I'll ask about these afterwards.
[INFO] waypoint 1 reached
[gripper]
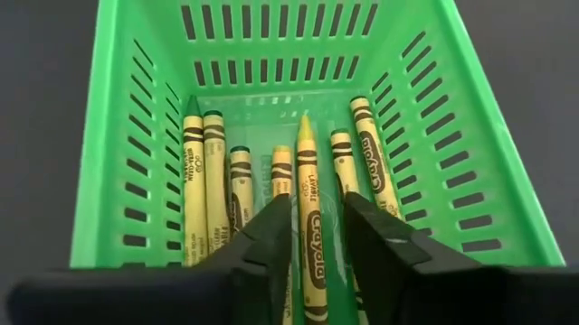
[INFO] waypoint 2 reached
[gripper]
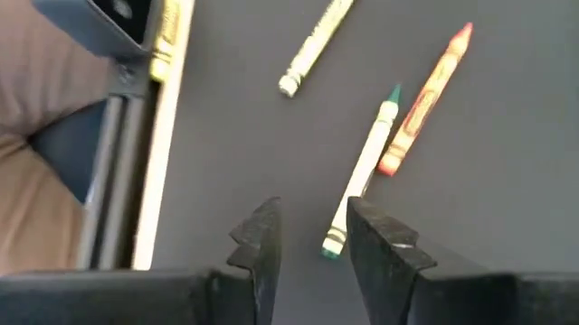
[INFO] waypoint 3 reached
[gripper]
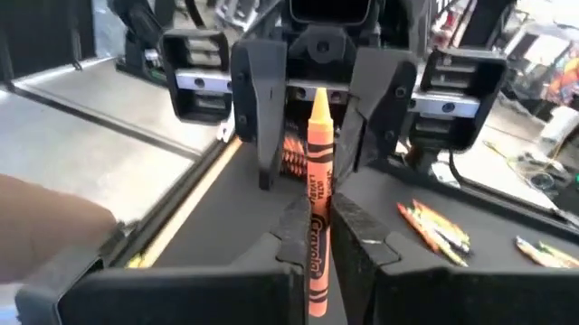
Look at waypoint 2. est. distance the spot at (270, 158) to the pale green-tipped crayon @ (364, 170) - 4.8 cm
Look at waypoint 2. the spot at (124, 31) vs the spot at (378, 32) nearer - The spot at (124, 31)
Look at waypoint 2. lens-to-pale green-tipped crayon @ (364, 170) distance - 14.1 cm
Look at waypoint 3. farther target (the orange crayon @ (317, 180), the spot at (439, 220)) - The spot at (439, 220)
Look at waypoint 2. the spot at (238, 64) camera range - 16.8 cm
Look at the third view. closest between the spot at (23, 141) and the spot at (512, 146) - The spot at (23, 141)
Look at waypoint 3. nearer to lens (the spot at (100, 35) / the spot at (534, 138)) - The spot at (100, 35)
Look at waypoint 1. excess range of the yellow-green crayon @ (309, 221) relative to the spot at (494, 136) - 2.5 cm
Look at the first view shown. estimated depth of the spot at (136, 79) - 8.9 cm
